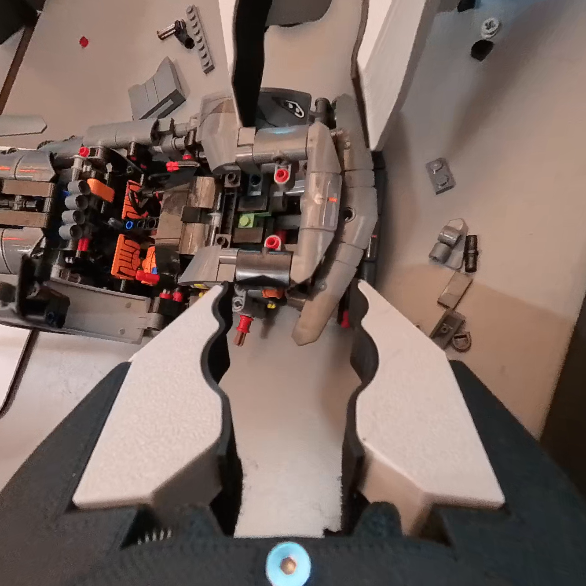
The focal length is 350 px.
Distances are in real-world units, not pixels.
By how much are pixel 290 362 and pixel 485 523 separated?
5.21 inches

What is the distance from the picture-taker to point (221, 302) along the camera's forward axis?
119 millimetres

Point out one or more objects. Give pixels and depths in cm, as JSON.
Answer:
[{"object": "white table", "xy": [97, 35], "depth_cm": 33.2}, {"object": "long grey plate", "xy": [200, 40], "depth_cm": 26.7}]

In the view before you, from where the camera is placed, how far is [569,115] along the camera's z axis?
0.528 feet

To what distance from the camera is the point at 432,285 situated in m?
0.165

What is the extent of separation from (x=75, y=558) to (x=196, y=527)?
18 mm

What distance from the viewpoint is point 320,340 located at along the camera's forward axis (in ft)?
0.590

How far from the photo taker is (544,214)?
0.154 metres

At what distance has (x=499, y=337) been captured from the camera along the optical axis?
14.9 centimetres

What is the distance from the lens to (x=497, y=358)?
0.482 feet

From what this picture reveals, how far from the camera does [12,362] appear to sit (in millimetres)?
269

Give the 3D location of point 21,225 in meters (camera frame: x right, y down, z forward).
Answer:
(-0.138, -0.033, 0.183)

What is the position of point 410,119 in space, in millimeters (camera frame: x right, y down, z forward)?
(60, -87, 191)
